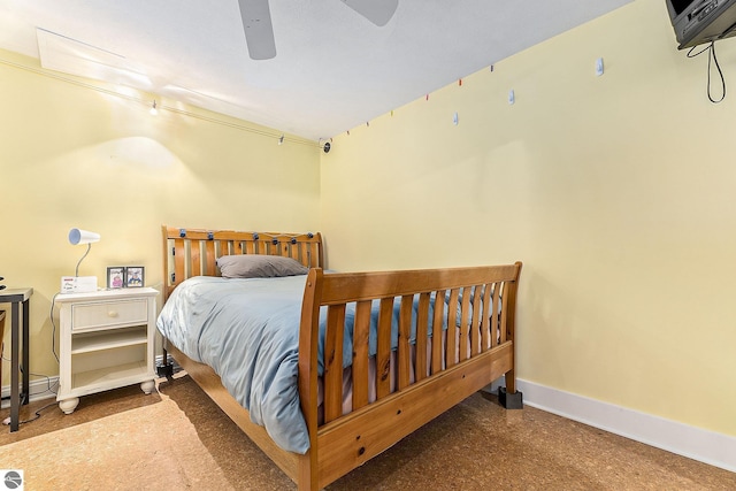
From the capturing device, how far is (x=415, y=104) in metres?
2.75

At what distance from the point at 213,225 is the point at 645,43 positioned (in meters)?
3.34

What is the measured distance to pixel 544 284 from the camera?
79.2 inches

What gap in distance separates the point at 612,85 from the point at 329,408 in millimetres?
2228

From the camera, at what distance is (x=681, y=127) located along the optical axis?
5.17 feet

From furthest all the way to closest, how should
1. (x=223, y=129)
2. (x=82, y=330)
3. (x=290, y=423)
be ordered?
(x=223, y=129), (x=82, y=330), (x=290, y=423)

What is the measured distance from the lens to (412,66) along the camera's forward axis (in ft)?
7.31

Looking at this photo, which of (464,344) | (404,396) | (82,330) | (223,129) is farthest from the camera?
(223,129)

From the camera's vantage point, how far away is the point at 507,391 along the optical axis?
2.04 m

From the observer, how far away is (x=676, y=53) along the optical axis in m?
1.58

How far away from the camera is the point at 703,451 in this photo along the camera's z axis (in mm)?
1496

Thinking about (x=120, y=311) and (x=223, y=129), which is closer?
(x=120, y=311)

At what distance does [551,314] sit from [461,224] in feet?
2.83

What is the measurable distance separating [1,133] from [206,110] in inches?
53.4

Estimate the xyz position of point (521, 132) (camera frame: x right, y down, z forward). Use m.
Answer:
(1.04, -0.77, 2.12)

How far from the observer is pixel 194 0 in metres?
1.63

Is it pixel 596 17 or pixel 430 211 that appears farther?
pixel 430 211

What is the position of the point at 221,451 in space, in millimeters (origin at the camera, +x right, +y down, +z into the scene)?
(-739, 1038, 1571)

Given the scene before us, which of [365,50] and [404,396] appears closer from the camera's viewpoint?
[404,396]

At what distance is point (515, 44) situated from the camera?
2.03m

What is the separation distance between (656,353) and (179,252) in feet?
11.0

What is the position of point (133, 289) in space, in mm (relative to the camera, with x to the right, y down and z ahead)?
(-1762, 329, 2348)

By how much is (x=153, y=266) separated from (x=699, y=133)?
3.67m
